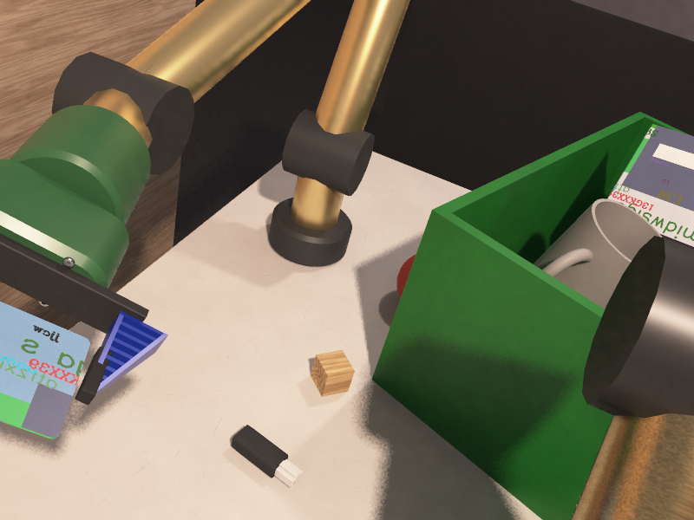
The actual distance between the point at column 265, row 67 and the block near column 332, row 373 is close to 246.1 centimeters.
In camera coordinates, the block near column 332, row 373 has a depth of 52.4 centimeters.
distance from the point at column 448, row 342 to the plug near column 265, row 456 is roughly 15.2 centimeters
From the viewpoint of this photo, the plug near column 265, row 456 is 46.3 centimeters away.
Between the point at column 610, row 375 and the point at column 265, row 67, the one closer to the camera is the point at column 610, row 375.
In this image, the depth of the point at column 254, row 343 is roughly 56.4 centimeters.
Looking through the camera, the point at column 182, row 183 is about 196.0 centimeters away.
